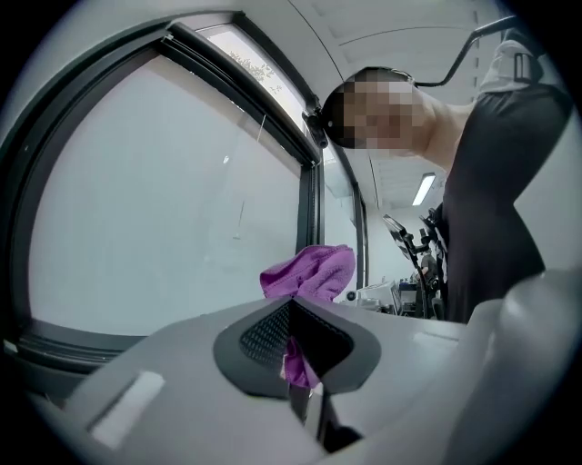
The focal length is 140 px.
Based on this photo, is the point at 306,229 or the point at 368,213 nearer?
the point at 306,229

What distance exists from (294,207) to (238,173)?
324 millimetres

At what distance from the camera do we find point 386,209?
3291 mm

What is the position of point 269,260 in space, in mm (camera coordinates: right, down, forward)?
(-82, 106, 503)

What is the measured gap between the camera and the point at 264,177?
0.51 meters

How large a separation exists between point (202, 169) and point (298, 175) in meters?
0.52

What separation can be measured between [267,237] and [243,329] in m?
0.45

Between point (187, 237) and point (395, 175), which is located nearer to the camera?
point (187, 237)

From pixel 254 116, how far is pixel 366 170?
94.07 inches

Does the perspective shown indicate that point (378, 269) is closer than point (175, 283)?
No

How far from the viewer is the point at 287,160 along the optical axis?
2.130 feet

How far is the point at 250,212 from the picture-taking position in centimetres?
44.6

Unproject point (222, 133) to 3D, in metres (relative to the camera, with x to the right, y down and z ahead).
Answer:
(-0.221, -0.317, 0.355)

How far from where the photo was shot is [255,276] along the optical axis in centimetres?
43.8

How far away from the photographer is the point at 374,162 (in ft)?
6.48

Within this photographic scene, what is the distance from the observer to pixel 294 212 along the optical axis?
66.3cm

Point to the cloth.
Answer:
(309, 272)

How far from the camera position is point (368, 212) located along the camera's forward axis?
349.6 cm
